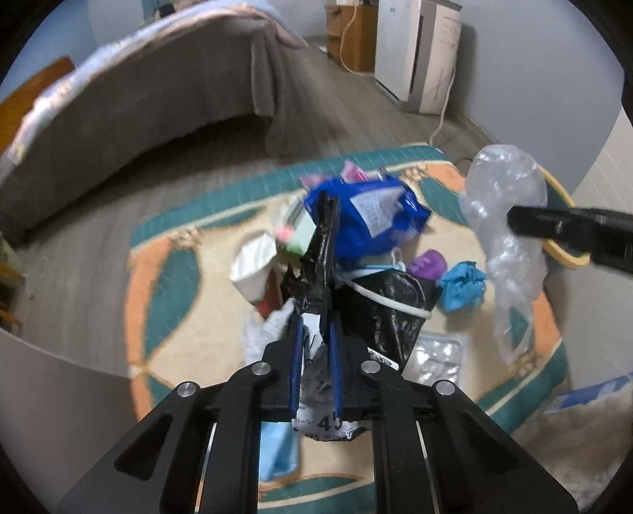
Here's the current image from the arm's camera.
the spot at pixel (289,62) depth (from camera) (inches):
23.3
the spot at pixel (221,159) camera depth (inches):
28.9
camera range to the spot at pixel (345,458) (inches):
6.3
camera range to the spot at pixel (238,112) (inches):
23.7
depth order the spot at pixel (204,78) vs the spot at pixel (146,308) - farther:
spot at pixel (204,78)
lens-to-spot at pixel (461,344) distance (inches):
8.1
